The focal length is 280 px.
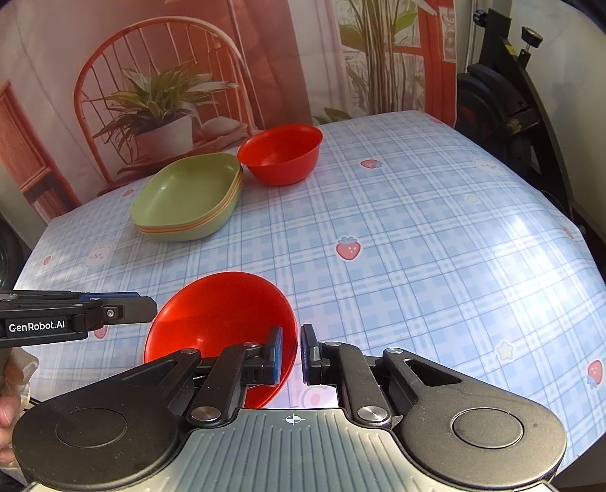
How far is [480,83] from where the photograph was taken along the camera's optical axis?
0.521 metres

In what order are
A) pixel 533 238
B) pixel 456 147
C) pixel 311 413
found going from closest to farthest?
pixel 311 413 < pixel 533 238 < pixel 456 147

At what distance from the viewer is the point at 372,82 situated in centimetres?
53.0

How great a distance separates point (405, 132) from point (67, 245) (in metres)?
0.665

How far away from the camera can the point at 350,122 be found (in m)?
0.485

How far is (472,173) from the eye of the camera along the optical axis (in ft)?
1.063

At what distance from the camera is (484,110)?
0.555 metres

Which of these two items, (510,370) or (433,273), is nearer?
(510,370)

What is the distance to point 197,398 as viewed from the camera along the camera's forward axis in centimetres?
6.1

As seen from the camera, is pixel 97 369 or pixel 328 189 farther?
pixel 328 189

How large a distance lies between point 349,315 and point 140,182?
1.650ft

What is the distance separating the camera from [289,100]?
1.837 ft

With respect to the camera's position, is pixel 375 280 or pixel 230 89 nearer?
pixel 375 280

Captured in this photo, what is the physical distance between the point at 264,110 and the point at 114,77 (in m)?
0.358

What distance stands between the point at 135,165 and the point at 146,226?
15.78 inches

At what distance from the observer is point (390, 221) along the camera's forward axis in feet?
0.980

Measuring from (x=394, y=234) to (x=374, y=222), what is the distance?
0.029 metres

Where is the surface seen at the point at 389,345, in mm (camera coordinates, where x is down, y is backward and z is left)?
(66, -215, -80)

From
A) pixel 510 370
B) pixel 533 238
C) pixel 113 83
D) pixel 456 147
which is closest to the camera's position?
pixel 510 370

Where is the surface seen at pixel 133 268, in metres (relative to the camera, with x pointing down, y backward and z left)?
(0.005, -0.340, 0.212)

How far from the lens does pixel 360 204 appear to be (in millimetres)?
325

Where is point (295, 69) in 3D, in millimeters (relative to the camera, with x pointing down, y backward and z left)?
(-417, -502, -10)

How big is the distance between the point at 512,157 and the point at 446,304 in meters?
0.598
